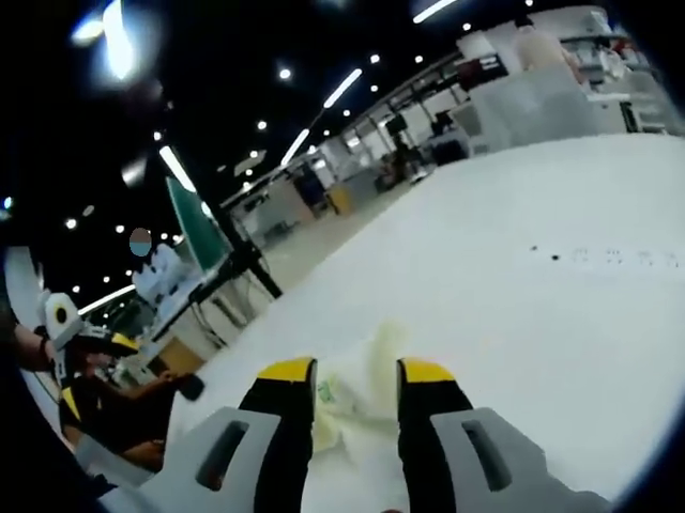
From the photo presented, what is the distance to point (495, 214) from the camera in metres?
0.320

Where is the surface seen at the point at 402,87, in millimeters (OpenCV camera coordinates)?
(1154, -4088, 4135)

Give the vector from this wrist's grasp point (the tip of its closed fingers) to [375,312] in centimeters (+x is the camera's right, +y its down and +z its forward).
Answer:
(1.6, 1.3, 15.9)

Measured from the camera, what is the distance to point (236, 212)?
5289 millimetres

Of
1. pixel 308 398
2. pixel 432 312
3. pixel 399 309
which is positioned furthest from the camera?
pixel 399 309

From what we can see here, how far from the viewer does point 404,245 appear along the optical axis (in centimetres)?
41.7

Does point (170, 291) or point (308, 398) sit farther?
point (170, 291)

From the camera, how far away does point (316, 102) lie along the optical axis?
3904 mm

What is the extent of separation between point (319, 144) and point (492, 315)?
594.7cm

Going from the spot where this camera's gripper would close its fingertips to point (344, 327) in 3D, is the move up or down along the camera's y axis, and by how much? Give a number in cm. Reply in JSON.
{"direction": "down", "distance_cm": 3.6}

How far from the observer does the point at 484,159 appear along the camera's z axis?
632 millimetres

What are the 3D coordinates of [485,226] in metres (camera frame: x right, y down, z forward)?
(0.204, -0.052, 0.308)

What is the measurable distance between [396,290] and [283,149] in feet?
19.453

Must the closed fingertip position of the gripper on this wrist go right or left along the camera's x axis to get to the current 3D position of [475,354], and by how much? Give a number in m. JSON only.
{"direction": "right", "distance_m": 0.089}

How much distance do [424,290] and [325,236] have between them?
13.932 feet

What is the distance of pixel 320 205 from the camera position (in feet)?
18.813

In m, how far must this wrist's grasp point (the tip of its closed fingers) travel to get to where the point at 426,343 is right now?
0.095

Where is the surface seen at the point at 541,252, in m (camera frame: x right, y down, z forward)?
(0.212, -0.008, 0.193)

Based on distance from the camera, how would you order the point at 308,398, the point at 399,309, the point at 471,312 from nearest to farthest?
the point at 308,398 < the point at 471,312 < the point at 399,309

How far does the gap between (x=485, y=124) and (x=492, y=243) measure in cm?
66.5

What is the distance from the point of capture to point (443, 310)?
0.731ft

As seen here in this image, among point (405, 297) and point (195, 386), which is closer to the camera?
point (405, 297)

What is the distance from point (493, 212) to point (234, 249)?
61.8cm

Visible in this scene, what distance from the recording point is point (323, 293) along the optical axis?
425 millimetres

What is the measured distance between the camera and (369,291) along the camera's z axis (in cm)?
34.3

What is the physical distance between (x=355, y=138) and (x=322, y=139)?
0.846m

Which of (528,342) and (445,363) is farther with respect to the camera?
(445,363)
